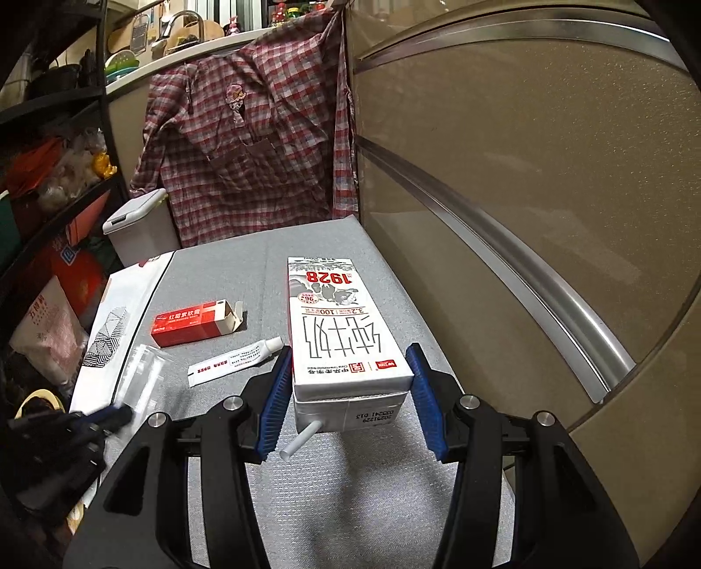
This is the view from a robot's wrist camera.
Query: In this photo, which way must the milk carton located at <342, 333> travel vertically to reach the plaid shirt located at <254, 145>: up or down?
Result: up
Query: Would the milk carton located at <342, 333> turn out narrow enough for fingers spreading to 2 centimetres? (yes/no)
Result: No
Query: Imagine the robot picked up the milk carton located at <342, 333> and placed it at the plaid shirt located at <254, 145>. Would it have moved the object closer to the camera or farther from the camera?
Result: farther
